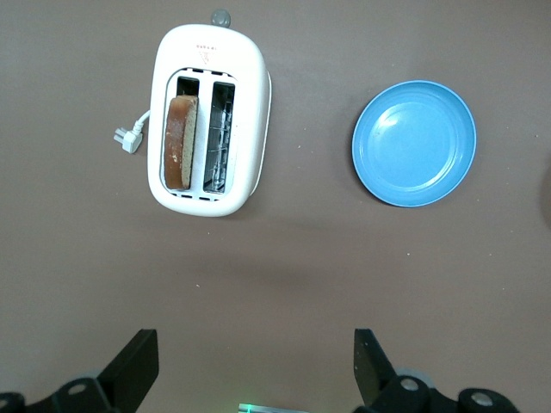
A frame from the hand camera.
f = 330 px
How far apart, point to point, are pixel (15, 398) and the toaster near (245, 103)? 34.0 cm
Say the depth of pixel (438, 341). 62.3 cm
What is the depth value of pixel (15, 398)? 9.9 cm
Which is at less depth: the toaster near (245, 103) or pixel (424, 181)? The toaster near (245, 103)
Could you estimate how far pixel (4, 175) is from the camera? 56.1 cm
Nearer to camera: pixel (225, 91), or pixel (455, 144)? Pixel (225, 91)
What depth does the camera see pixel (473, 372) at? 63.6 cm
